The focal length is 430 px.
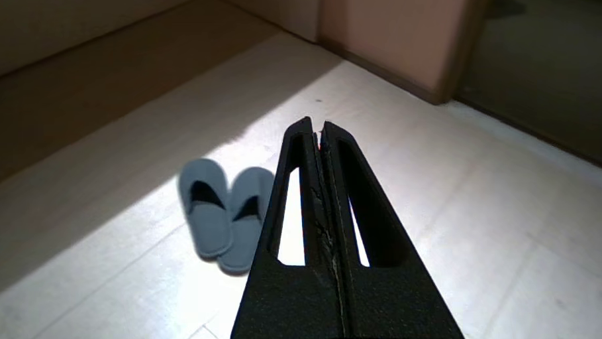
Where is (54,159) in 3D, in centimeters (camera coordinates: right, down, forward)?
(-60.0, -2.4, 102.3)

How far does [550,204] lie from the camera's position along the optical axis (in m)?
1.044

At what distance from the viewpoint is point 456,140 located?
3.864 feet

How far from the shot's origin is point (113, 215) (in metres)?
0.927

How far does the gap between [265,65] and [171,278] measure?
758 mm

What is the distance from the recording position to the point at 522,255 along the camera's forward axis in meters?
0.943

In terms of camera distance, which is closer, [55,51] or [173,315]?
[173,315]

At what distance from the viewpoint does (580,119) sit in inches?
43.24

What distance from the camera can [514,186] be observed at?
1.077 metres

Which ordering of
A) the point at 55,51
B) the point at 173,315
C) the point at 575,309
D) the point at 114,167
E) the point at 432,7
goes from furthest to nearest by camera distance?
the point at 55,51
the point at 432,7
the point at 114,167
the point at 575,309
the point at 173,315

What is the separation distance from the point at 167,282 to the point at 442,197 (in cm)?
64.7

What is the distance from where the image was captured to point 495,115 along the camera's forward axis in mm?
1245

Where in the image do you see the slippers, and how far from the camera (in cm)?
(222, 215), 92.9 cm

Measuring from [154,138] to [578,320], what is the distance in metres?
1.012

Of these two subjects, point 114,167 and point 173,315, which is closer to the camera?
point 173,315

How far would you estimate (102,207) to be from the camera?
941 mm

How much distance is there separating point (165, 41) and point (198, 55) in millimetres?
140

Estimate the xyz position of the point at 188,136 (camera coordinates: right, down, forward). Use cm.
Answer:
(-29.3, -8.5, 111.0)
